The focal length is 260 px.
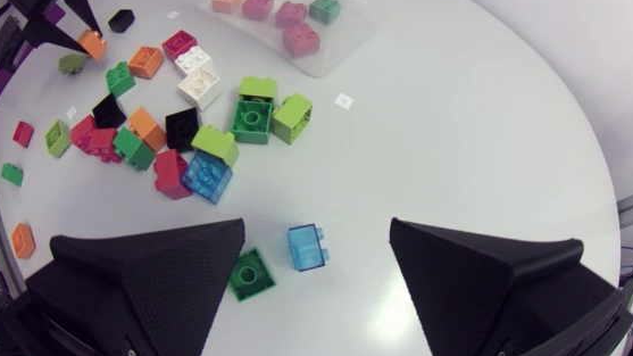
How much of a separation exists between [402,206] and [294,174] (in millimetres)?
101

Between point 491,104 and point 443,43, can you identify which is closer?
point 491,104

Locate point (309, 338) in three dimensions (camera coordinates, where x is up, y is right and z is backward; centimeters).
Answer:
(-13.0, -0.6, -18.0)

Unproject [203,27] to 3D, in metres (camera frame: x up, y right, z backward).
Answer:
(0.190, -0.147, -0.270)

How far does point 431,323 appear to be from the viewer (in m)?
0.071

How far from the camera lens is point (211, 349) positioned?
16.6cm

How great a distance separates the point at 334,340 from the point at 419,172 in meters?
0.172

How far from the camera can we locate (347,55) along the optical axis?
0.872 ft

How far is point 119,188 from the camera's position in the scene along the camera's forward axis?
0.197 meters

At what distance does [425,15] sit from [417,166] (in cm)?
27.9

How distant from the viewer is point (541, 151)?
0.898ft

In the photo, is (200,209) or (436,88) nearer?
(200,209)

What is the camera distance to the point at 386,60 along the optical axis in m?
0.280

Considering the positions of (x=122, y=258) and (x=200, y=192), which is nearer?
(x=122, y=258)

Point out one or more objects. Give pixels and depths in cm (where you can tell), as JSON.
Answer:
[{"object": "container", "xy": [358, 36]}, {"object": "green brick", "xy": [251, 274], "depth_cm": 18.0}, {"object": "light blue brick", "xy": [306, 246], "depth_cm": 17.6}]

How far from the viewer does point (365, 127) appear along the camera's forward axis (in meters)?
0.245

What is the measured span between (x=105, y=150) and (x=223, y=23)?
214 mm

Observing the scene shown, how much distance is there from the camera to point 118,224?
186mm
